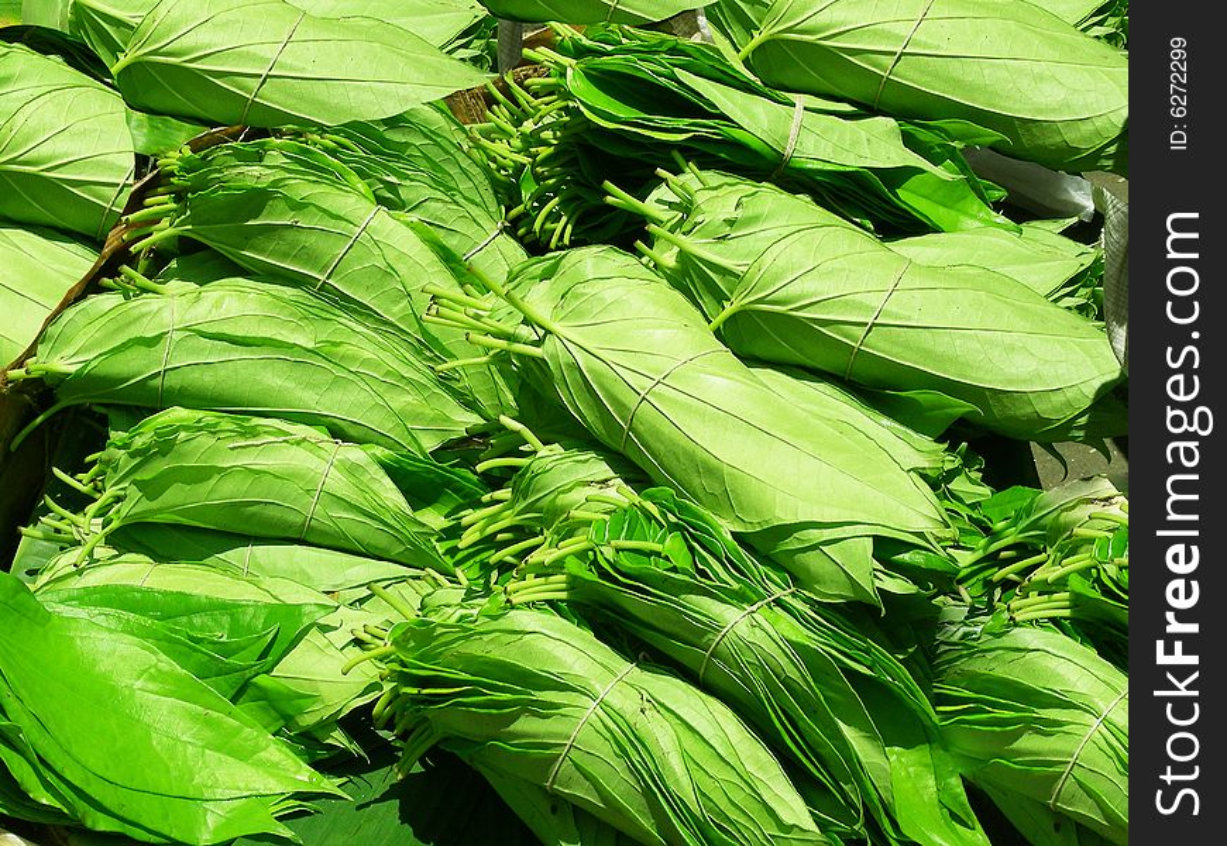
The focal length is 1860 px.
1. Looking at the picture, what's the actual width of the tied bundle of leaves located at (712, 124)?
77 mm
2. how long is the thing, the broad oval leaf located at (714, 420)
158 mm
3. Give your best guess for how wide the green stalk located at (504, 346) is.
4 mm
4. From the image, estimate how long the bundle of green leaves located at (877, 310) really is.
193 mm
